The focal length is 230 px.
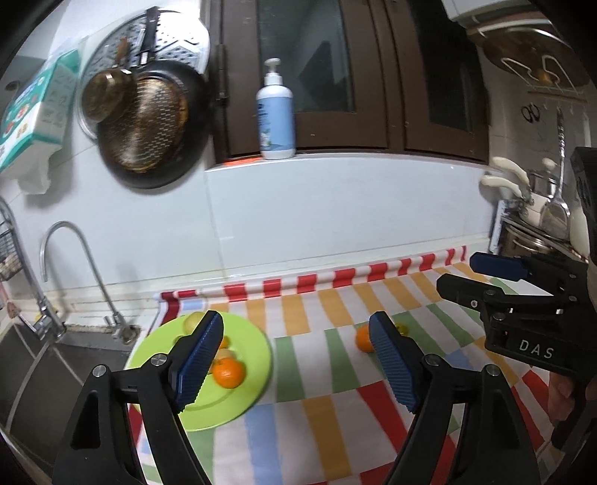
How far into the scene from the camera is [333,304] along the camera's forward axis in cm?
40.0

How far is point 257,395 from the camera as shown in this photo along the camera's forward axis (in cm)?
22.7

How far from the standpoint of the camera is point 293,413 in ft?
0.716

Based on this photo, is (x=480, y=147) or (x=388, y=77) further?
(x=480, y=147)

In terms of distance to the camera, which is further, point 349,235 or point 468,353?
point 349,235

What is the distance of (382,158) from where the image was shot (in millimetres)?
381

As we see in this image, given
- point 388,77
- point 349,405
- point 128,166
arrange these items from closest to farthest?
point 349,405 < point 128,166 < point 388,77

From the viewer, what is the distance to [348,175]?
38.5cm

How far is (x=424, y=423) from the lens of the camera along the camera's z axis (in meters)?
0.044

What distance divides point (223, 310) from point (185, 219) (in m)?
0.180

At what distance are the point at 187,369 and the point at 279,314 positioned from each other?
32.3cm

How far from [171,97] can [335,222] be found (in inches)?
13.95

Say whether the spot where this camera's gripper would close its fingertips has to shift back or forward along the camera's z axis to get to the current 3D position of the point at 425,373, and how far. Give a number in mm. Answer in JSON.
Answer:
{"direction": "back", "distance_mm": 65}

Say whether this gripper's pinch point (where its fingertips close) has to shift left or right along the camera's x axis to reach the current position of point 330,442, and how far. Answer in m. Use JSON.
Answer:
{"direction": "right", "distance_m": 0.037}

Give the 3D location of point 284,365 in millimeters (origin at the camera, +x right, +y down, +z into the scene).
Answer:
(-16, 153, 287)

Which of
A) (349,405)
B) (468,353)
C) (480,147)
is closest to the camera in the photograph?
(349,405)

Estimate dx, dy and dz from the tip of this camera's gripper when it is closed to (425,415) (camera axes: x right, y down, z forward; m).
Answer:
(0.038, 0.013, -0.084)

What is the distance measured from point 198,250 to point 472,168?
0.648 metres

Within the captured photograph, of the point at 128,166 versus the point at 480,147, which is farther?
the point at 480,147

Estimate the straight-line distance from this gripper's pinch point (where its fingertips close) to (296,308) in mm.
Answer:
277

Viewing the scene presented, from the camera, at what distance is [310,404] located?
0.227 metres

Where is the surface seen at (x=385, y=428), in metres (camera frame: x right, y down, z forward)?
(0.099, 0.193, 0.185)

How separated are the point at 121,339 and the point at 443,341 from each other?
1.909 ft

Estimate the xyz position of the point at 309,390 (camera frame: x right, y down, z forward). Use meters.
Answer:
(0.017, 0.169, 0.248)

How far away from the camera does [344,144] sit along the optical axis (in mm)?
426

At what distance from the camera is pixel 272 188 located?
1.232 ft

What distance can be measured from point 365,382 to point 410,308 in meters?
0.177
